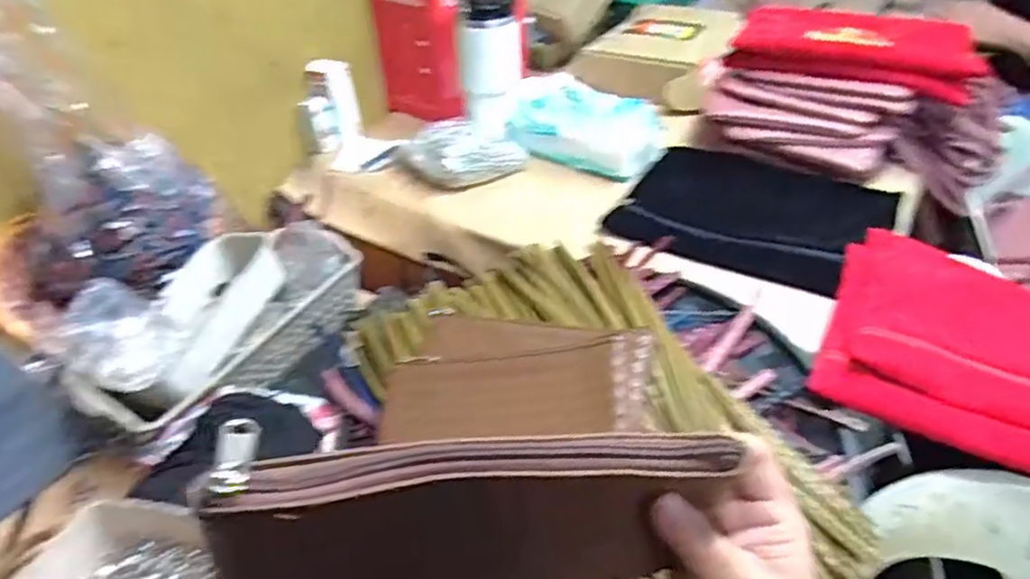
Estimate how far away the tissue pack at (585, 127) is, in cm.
96.2
